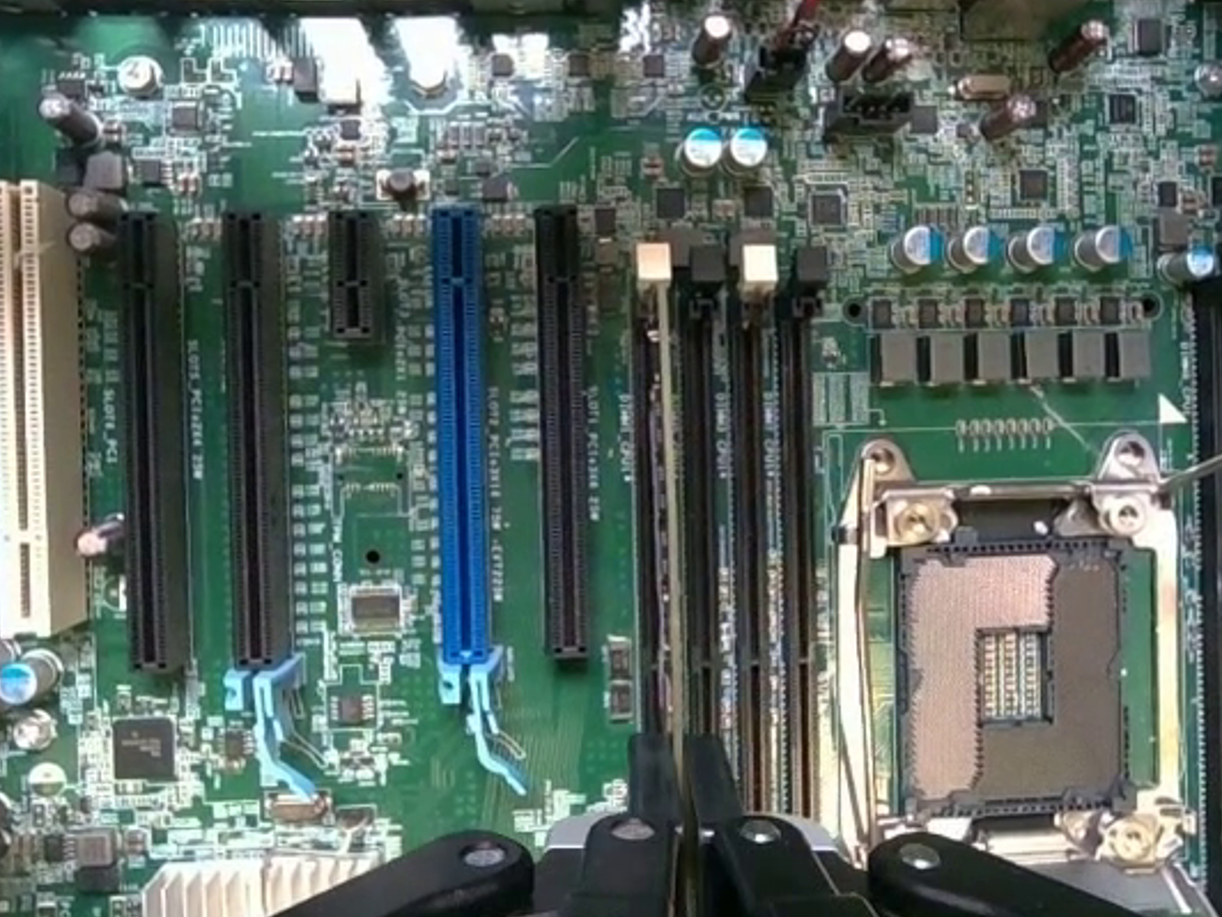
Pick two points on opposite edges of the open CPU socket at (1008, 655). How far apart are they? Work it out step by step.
Real size ≈ 7.8 cm
Endpoints: (835, 660), (1179, 651)
Apparent size = √((1179 - 835)² + (660 - 651)²) = 344 px
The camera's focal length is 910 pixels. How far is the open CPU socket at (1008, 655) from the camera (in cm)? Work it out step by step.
Depth = focal length · real size / apparent size = 910 · 7.8 / 344 = 20.6 cm
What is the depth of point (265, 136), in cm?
18.6
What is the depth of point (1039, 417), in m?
0.196
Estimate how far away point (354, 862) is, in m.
0.186
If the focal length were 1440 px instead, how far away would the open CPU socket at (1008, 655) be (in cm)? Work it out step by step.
Depth = focal length · real size / apparent size = 1440 · 7.8 / 344 = 32.7 cm
